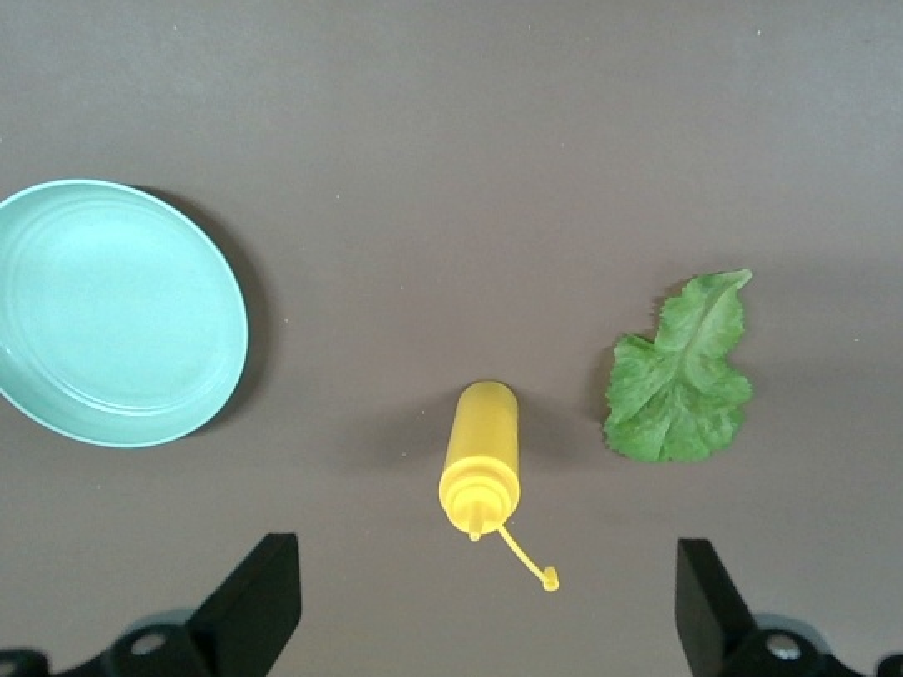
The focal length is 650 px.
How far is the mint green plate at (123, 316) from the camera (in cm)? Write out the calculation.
Real size ≈ 19.5 cm
Edge pixels: (123, 187), (123, 446)
Size in the image = 446 − 187 = 259 px
Depth = focal length × real size ÷ size in the image = 650 × 19.5 ÷ 259 = 48.9 cm
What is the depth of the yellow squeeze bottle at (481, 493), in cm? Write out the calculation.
Real size ≈ 4.7 cm
Edge pixels: (441, 503), (520, 485)
Size in the image = √((520 − 441)² + (503 − 485)²) = 81 px
Depth = focal length × real size ÷ size in the image = 650 × 4.7 ÷ 81 = 37.7 cm
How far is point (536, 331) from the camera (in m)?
0.49
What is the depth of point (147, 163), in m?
0.45
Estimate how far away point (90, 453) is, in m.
0.51
